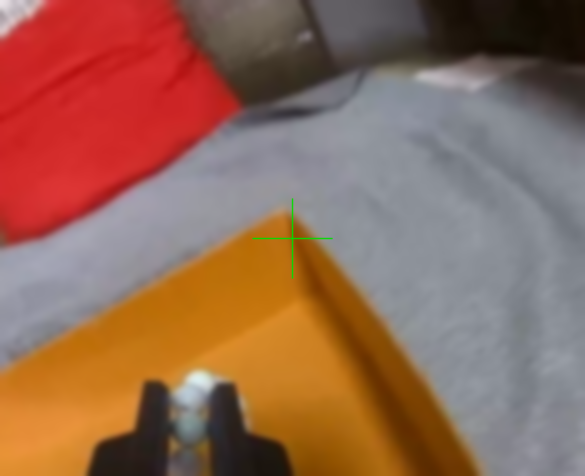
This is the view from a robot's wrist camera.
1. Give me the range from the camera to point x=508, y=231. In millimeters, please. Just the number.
267
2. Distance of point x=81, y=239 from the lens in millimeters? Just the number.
513
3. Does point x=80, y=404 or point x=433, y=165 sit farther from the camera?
point x=433, y=165
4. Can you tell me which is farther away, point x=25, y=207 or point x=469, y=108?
point x=25, y=207
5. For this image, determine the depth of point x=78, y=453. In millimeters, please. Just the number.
265
